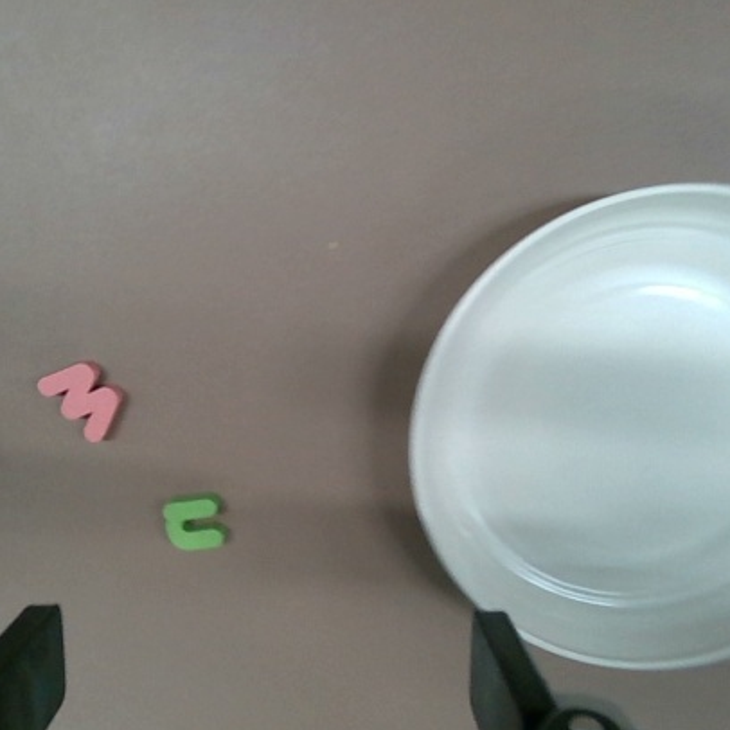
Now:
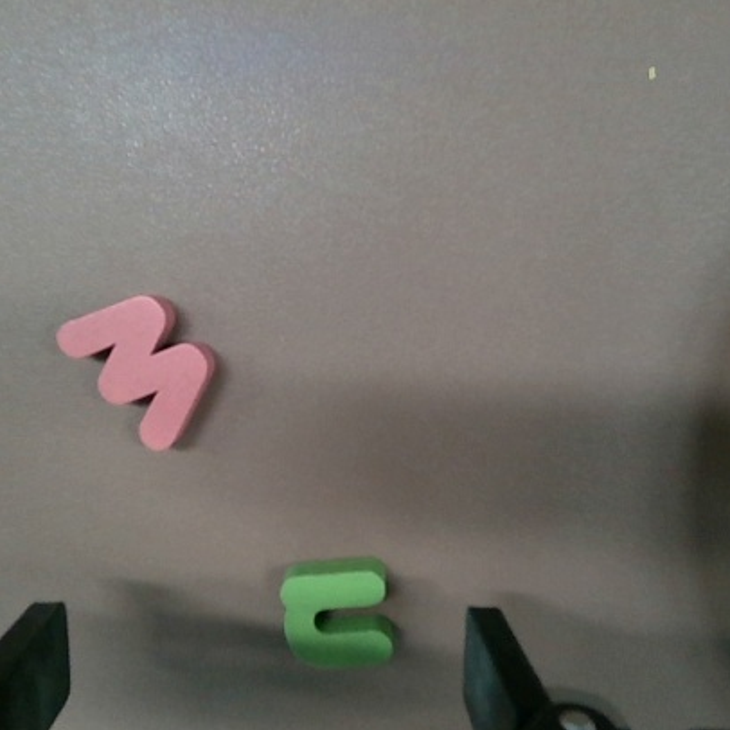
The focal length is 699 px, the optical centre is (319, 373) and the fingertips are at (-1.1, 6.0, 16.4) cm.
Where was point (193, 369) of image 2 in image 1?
[110, 400]
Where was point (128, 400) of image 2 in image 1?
[77, 416]
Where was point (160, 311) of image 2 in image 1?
[91, 371]
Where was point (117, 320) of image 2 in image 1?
[69, 376]
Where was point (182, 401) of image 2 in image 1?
[105, 417]
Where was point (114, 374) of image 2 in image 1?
[69, 404]
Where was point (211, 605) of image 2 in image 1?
[127, 520]
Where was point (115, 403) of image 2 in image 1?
[71, 418]
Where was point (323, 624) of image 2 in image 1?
[187, 527]
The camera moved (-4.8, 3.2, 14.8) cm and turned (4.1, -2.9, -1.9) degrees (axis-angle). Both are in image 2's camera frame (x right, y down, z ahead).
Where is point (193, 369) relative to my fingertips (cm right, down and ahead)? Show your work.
Same point in image 1: (110, 400)
Lens distortion: small
Corrected for the turn = (110, 400) rotated by (-4.1, 2.9, 1.9) degrees = (145, 443)
Disparity in y = 443 − 369 = 74 px
Pixels from centre = 443 − 373 = 70 px
Depth = (focal length × move down − pixels from centre × move ahead) / disparity = (699 × 3.2 − 70 × 14.8) / 74 = (2236.8 − 1036) / 74 = 1200.8 / 74 = 16.2 cm
Right of the camera = (x − centre x) × depth / focal length = (193 − 319) × 16.2 / 699 = -2.9 cm
Down from the camera = (y − centre y) × depth / focal length = (369 − 373) × 16.2 / 699 = -0.1 cm
Offset = (right, down, depth) − fingertips = (-2.9, -0.1, 16.2) − (-1.1, 6.0, 16.4) = (-1.8, -6.1, -0.2) cm
Between the fingers? no
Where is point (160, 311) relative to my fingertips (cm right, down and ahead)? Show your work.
Same point in image 1: (91, 371)
Lens distortion: small
Corrected for the turn = (91, 371) rotated by (-4.1, 2.9, 1.9) degrees = (129, 414)
Disparity in y = 414 − 311 = 103 px
Pixels from centre = 414 − 373 = 41 px
Depth = (focal length × move down − pixels from centre × move ahead) / disparity = (699 × 3.2 − 41 × 14.8) / 103 = (2236.8 − 606.8) / 103 = 1630 / 103 = 15.8 cm
Right of the camera = (x − centre x) × depth / focal length = (160 − 319) × 15.8 / 699 = -3.6 cm
Down from the camera = (y − centre y) × depth / focal length = (311 − 373) × 15.8 / 699 = -1.4 cm
Offset = (right, down, depth) − fingertips = (-3.6, -1.4, 15.8) − (-1.1, 6.0, 16.4) = (-2.5, -7.4, -0.6) cm
Between the fingers? no
